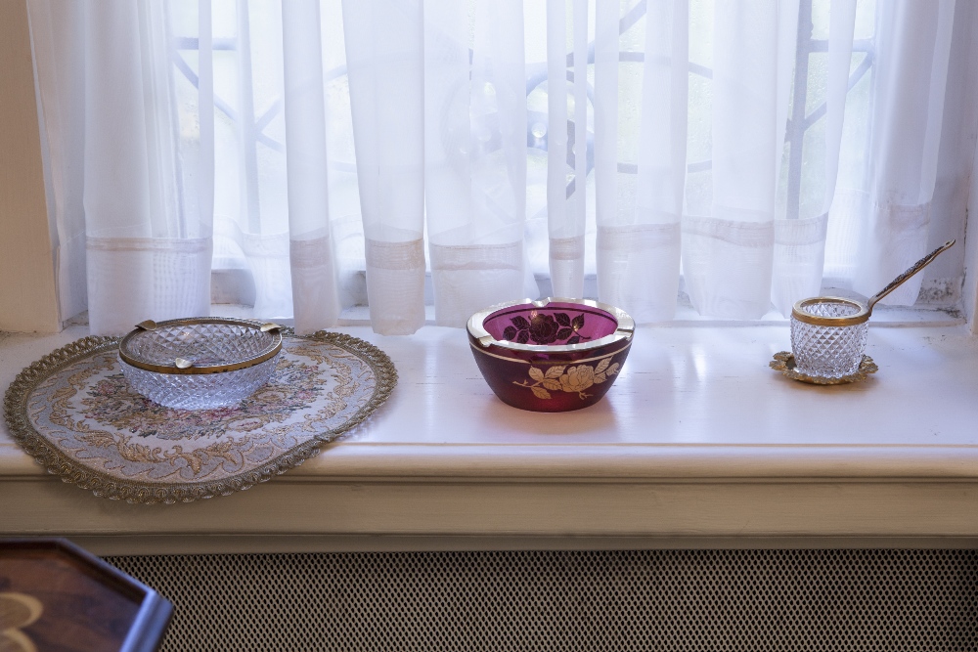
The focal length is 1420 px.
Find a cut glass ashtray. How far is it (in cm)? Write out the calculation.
Location: (200, 360)
Edges: (121, 366), (278, 356)
Apparent span = √((278 - 121)² + (366 - 356)²) = 157 px
True span ≈ 14.2 cm
Distance from the camera = focal length · true span / apparent span = 1420 · 14.2 / 157 = 128.4 cm
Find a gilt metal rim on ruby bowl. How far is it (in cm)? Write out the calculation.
Location: (596, 343)
Edges: (466, 327), (633, 326)
Apparent span = √((633 - 466)² + (327 - 326)²) = 167 px
True span ≈ 15.1 cm
Distance from the camera = focal length · true span / apparent span = 1420 · 15.1 / 167 = 128.4 cm
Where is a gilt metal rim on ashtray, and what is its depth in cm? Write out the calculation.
Location: (200, 368)
Edges: (119, 350), (280, 342)
Apparent span = √((280 - 119)² + (350 - 342)²) = 161 px
True span ≈ 14.4 cm
Distance from the camera = focal length · true span / apparent span = 1420 · 14.4 / 161 = 127.0 cm
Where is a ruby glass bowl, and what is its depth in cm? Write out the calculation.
Location: (550, 351)
Edges: (473, 353), (628, 349)
Apparent span = √((628 - 473)² + (353 - 349)²) = 155 px
True span ≈ 13.8 cm
Distance from the camera = focal length · true span / apparent span = 1420 · 13.8 / 155 = 126.4 cm
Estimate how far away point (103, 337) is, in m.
1.43
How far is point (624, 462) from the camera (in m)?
1.20
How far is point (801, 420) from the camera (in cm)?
126.0
